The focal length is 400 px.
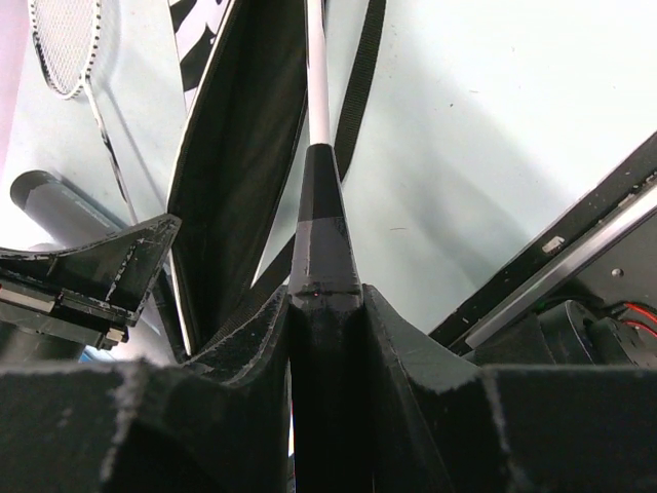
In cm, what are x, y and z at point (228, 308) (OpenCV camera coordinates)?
(-10.6, 6.0, 40.8)

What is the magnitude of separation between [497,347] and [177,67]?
0.421 metres

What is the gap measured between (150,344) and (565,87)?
46.0 centimetres

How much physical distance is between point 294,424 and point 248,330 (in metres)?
0.032

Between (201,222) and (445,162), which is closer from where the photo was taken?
(445,162)

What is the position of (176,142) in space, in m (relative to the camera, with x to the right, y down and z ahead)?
(-0.179, -0.122, 0.454)

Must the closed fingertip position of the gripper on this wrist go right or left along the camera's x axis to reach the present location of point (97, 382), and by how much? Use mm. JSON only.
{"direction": "left", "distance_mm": 19}

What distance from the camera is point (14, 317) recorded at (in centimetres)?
23.5

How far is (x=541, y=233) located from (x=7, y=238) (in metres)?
0.885

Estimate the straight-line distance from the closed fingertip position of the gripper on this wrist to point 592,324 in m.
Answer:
0.123

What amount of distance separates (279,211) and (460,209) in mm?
170

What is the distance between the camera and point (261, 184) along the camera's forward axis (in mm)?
377

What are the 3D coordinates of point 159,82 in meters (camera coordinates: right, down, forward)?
(-0.195, -0.188, 0.448)

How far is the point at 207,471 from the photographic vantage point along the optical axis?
5.2 cm

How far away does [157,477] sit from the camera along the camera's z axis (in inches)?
1.50

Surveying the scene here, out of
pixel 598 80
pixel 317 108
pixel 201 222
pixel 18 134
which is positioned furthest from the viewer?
pixel 18 134

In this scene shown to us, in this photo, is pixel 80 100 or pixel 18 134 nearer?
pixel 80 100

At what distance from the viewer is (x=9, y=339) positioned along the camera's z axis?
0.798 ft

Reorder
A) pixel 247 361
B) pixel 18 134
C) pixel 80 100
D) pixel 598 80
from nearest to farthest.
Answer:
pixel 247 361 < pixel 598 80 < pixel 80 100 < pixel 18 134

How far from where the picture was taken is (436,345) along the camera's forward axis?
90 mm

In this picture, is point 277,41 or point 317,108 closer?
point 317,108

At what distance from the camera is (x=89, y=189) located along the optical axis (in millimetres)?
569

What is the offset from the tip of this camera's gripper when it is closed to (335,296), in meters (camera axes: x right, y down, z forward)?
(0.002, -0.003, -0.035)

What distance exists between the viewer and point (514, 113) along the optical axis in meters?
0.275

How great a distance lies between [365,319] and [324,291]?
0.015 meters

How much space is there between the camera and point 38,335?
248 mm

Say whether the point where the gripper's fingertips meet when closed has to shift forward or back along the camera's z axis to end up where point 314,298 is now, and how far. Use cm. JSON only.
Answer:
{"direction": "back", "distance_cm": 3.5}
